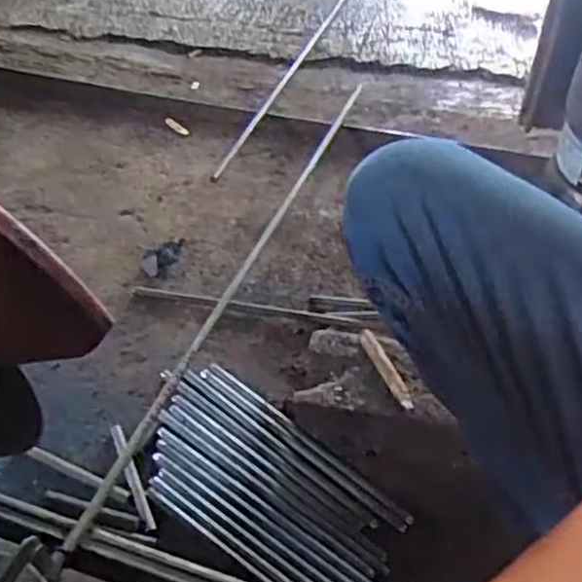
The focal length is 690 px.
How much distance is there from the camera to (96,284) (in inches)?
39.03

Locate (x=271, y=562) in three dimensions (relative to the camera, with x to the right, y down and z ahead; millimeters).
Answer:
(-20, 273, 692)

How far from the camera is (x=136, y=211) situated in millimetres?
1126

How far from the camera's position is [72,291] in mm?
353

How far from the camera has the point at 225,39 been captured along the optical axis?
165.1 centimetres

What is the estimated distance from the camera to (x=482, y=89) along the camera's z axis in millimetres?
1463

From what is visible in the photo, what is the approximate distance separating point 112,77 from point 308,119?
0.46 m

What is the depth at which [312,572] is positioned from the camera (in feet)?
2.23

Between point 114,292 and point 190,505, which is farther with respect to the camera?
point 114,292

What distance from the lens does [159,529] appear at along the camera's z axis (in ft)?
2.33

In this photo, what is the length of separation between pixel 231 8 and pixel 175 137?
700 mm

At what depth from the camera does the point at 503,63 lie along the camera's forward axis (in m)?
1.58

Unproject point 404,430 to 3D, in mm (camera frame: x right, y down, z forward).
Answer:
(131, 161, 790)

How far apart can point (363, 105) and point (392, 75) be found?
16.8 centimetres

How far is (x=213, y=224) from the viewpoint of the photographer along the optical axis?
110.7 cm

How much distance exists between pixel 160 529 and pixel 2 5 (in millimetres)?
1596

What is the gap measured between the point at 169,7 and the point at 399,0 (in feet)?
2.11

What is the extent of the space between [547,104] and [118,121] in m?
0.79

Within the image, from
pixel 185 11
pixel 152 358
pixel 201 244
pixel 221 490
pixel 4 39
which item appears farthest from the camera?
pixel 185 11

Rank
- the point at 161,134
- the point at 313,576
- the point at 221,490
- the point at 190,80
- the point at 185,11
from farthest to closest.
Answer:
1. the point at 185,11
2. the point at 190,80
3. the point at 161,134
4. the point at 221,490
5. the point at 313,576

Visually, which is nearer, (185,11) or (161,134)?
(161,134)

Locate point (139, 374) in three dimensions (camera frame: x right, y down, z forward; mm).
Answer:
(-191, 105, 873)

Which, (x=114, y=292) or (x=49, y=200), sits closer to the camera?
(x=114, y=292)
